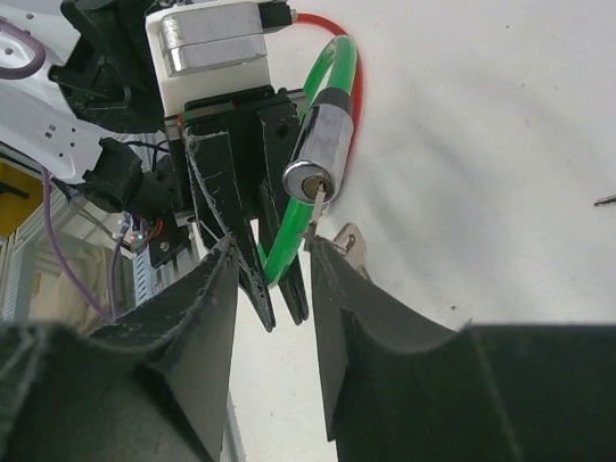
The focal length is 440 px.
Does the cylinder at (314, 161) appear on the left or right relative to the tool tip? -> Right, as far as I can tell.
